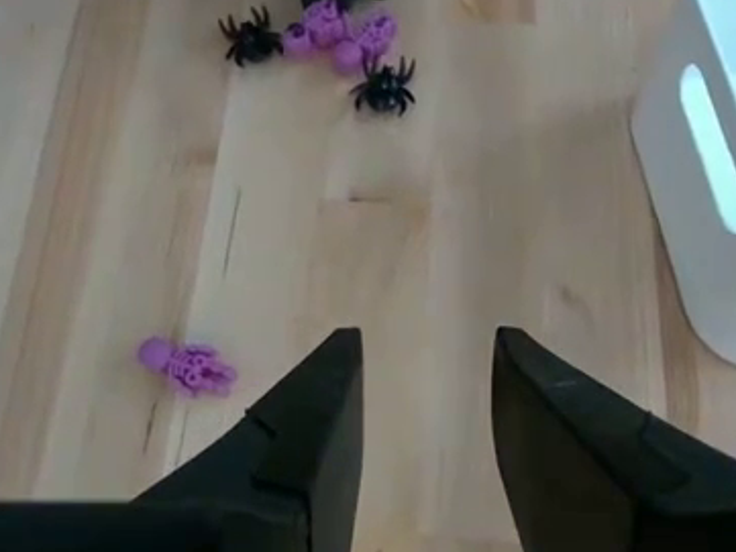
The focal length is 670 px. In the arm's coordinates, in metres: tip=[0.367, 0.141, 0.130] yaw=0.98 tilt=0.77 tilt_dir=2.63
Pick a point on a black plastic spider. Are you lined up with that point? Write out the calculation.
Black plastic spider: at (251, 37)
Going straight down, the gripper lands at: (438, 459)
Error right in the picture ≈ -0.076 m
Error up in the picture ≈ 0.178 m
Picture right, in the arm's axes = (cos(yaw), sin(yaw)) = (cos(0.98), sin(0.98)) = (0.557, 0.830)
Picture up, in the arm's axes = (-sin(yaw), cos(yaw)) = (-0.830, 0.557)
Move = error right × picture right + error up × picture up = -0.076 × (0.557, 0.830) + 0.178 × (-0.830, 0.557) = (-0.190, 0.036) m
Goal = tip + move = (0.367, 0.141) + (-0.190, 0.036) = (0.177, 0.177) m
Distance to move = √((-0.190)² + 0.036²) = 0.193 m
Lined up (within 0.02 m)? 0.193 ≥ 0.02, so no
